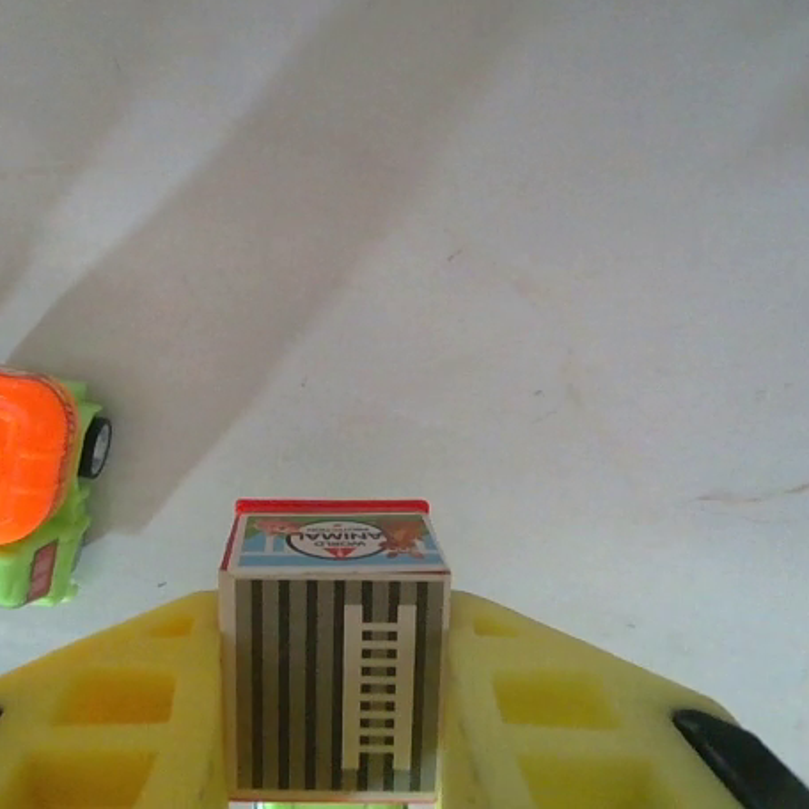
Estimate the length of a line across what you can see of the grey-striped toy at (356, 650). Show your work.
Physical size ≈ 2.4 cm
Opposite edges: (223, 649), (443, 651)
Size in pixels = √((443 - 223)² + (651 - 649)²) = 220 px
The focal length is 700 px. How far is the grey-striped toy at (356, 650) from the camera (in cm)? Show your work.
Distance from the camera = focal length · physical size / size in pixels = 700 · 2.4 / 220 = 7.6 cm
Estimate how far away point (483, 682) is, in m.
0.068
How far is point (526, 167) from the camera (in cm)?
15.0
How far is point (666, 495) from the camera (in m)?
0.156
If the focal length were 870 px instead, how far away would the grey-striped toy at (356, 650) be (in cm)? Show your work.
Distance from the camera = focal length · physical size / size in pixels = 870 · 2.4 / 220 = 9.5 cm
